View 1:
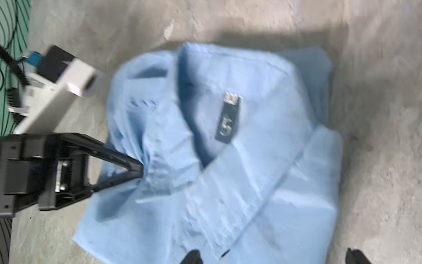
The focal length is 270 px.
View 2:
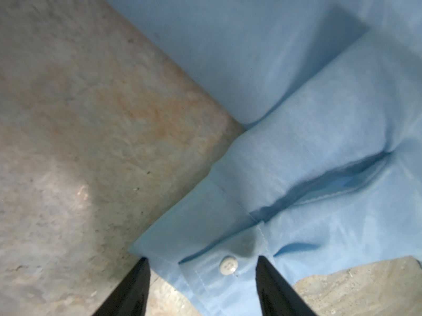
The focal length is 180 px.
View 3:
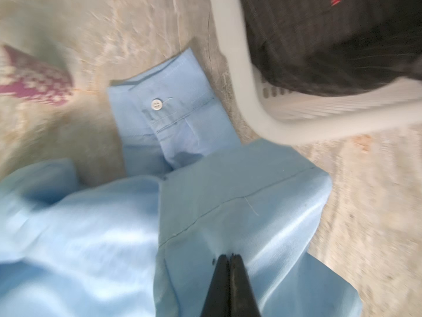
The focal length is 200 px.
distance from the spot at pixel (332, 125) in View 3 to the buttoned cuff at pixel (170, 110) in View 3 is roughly 0.16 m
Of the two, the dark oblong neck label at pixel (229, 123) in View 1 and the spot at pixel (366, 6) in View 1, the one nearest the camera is the spot at pixel (366, 6) in View 1.
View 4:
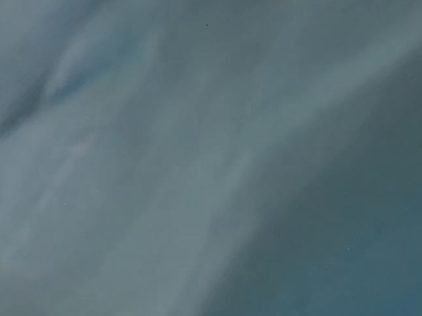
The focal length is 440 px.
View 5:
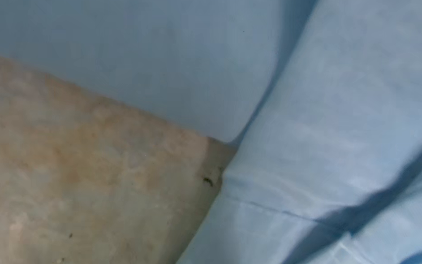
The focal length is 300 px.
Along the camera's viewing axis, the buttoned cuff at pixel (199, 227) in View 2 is 0.09 m out.
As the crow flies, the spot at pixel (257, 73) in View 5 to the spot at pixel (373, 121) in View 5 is 0.03 m.
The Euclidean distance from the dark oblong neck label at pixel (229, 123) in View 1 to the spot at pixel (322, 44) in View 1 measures 0.10 m.
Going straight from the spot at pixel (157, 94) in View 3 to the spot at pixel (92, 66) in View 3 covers 0.08 m.
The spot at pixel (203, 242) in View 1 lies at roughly 0.23 m from the camera.
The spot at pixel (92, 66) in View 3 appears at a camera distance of 0.22 m.
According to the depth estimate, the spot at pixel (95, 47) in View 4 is 0.05 m from the camera.
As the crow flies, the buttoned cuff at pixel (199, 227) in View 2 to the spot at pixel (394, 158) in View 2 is 0.11 m.
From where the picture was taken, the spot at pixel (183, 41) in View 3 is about 0.22 m away.
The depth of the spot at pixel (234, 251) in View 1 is 0.20 m.
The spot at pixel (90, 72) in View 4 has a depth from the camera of 0.05 m.
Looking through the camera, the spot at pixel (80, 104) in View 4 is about 0.05 m away.
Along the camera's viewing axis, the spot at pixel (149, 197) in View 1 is 0.29 m out.
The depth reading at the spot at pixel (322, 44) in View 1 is 0.19 m.
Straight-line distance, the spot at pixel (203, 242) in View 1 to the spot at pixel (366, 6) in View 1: 0.21 m.
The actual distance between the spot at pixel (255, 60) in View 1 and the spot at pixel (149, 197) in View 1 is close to 0.17 m.
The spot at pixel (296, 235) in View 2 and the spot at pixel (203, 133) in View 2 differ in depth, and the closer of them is the spot at pixel (203, 133) in View 2.
